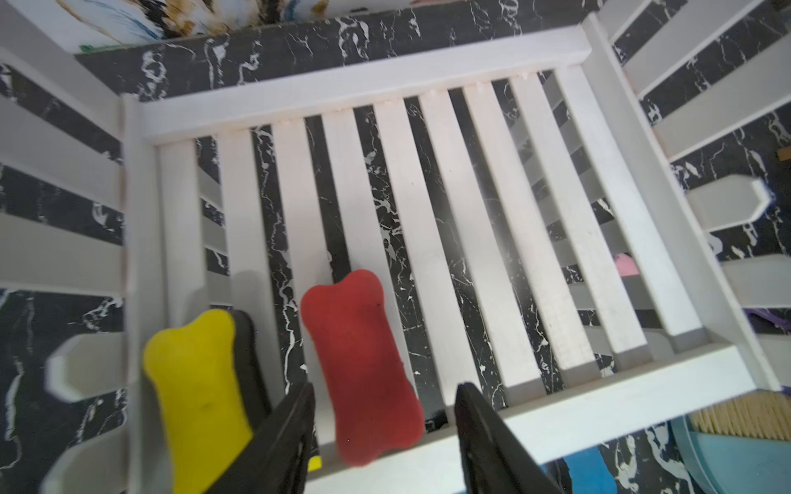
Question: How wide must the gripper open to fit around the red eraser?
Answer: ~31 millimetres

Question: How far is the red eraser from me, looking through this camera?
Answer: ~112 millimetres

